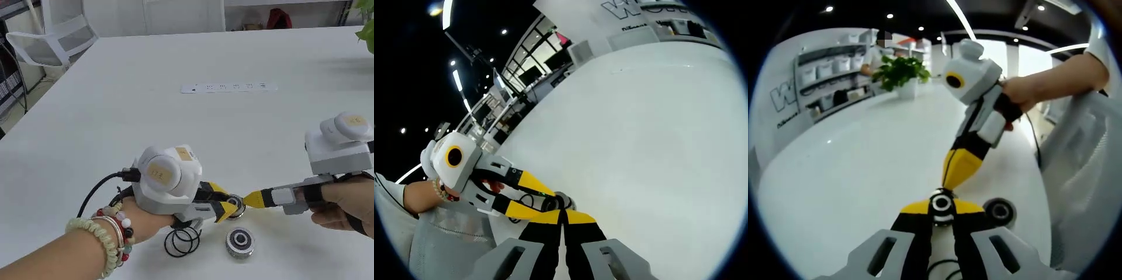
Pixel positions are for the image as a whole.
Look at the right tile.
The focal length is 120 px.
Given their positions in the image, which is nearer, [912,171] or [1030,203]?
[1030,203]

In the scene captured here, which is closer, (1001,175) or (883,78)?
(1001,175)

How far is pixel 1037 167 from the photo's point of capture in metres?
0.172

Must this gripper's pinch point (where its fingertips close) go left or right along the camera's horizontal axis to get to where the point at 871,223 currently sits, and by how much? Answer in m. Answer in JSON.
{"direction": "left", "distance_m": 0.086}

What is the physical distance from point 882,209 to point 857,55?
3049 millimetres

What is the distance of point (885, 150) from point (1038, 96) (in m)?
0.310

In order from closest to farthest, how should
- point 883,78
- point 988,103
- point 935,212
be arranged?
point 935,212 → point 988,103 → point 883,78

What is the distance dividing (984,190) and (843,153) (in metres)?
0.314

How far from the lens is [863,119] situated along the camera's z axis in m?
0.455

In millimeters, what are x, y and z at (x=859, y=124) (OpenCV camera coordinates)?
(-315, -76, 414)

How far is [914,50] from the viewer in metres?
2.761

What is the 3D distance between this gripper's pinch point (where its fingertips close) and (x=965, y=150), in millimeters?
56

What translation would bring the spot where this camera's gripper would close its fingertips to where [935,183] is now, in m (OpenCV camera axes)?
(-0.009, -0.001, 0.054)

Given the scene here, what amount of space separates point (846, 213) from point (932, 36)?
17.855 ft

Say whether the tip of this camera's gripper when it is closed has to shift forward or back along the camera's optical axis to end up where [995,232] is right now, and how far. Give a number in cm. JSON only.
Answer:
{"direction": "back", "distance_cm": 6.3}

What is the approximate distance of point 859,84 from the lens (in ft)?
6.943

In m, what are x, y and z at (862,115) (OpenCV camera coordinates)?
(-0.369, -0.133, 0.511)

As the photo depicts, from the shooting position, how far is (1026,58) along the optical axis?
2.988 metres

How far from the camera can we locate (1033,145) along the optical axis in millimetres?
230

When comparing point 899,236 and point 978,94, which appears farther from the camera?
point 978,94

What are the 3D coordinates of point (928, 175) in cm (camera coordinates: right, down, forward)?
(-1.6, 4.9, 18.4)

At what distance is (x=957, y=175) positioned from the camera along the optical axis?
0.127 meters

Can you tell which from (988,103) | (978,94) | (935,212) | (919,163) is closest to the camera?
(935,212)

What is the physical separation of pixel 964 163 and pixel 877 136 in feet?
0.868

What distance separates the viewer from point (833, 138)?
1.062 feet

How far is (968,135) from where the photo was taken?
132 mm

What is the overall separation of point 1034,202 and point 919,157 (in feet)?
0.668
